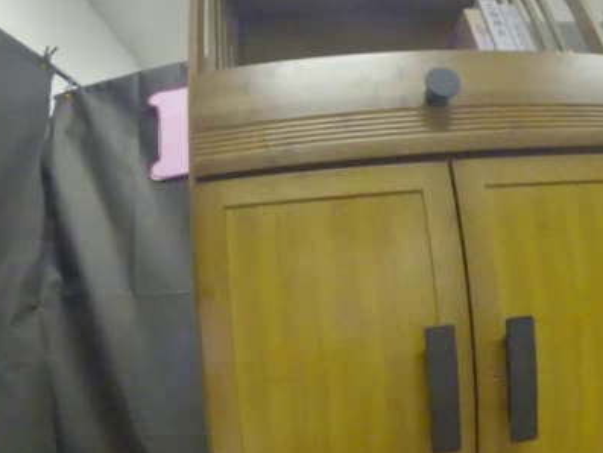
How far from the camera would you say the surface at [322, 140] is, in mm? about 565 millimetres
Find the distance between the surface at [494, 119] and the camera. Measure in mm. about 556 millimetres
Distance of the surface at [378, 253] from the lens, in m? about 0.530 metres
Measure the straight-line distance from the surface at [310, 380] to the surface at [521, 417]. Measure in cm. about 23.8 centimetres
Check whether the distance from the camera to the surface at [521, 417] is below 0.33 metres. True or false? false
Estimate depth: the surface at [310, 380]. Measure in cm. about 50.2 centimetres
